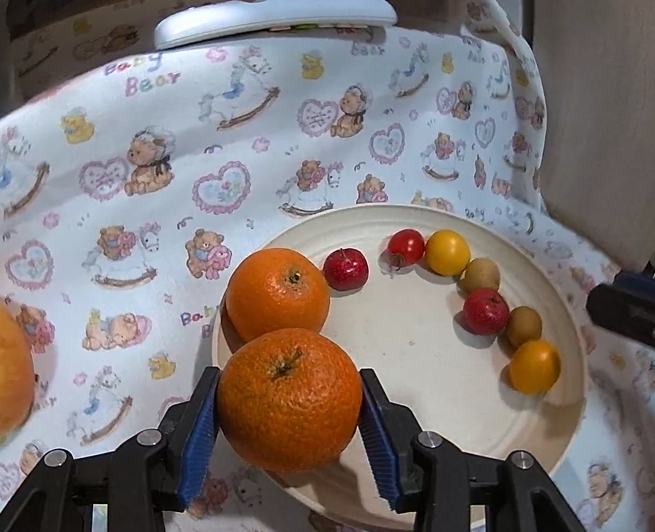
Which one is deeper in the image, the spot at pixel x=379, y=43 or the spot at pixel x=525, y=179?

The spot at pixel x=525, y=179.

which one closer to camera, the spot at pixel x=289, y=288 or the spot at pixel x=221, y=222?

The spot at pixel x=289, y=288.

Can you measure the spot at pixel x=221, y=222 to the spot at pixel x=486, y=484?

19.3 cm.

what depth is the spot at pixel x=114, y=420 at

13.1 cm.

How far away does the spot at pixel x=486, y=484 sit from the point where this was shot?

6.1 cm.

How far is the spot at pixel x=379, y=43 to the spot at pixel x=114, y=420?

27.6 cm.

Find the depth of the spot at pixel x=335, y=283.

18.8 cm.

